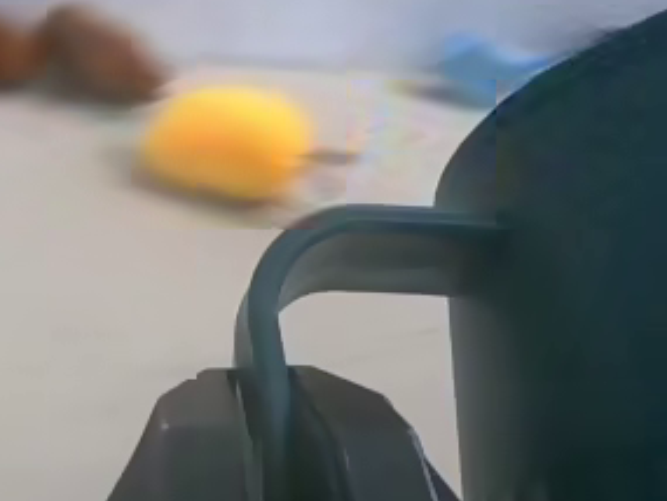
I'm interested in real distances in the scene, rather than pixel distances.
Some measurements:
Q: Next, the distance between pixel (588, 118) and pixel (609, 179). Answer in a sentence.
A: Going straight from pixel (588, 118) to pixel (609, 179) covers 0.8 cm.
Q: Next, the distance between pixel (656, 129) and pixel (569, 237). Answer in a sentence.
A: Going straight from pixel (656, 129) to pixel (569, 237) covers 1.4 cm.
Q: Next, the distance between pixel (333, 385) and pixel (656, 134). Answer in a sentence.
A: Going straight from pixel (333, 385) to pixel (656, 134) covers 4.5 cm.
